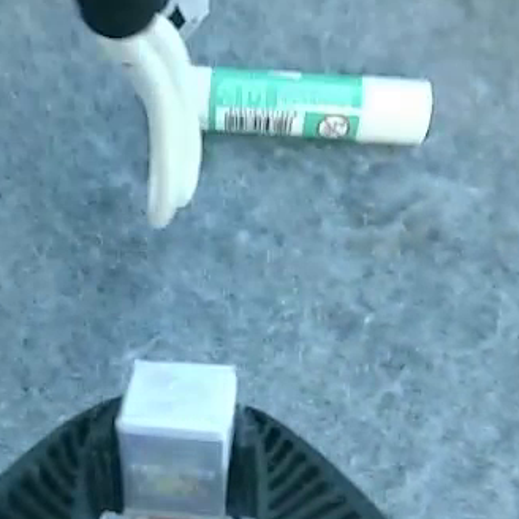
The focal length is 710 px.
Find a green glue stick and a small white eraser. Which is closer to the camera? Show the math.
Green glue stick: at (317, 105), depth ≈ 21.9 cm
Small white eraser: at (178, 421), depth ≈ 11.7 cm
Compare the depths: 11.7 < 21.9
Closer to the camera: small white eraser
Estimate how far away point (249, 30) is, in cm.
24.4
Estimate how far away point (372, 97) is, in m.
0.219
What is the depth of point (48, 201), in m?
0.228
